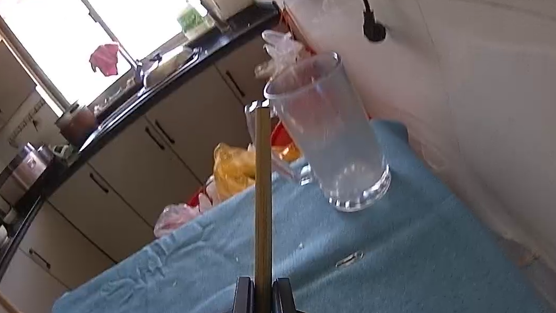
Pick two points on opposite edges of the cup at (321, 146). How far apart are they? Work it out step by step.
Real span ≈ 16.7 cm
Endpoints: (287, 67), (350, 211)
Span in the image = √((350 − 287)² + (211 − 67)²) = 157 px
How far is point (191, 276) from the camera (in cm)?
40.8
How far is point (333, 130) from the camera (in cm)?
28.9
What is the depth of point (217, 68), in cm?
122.2
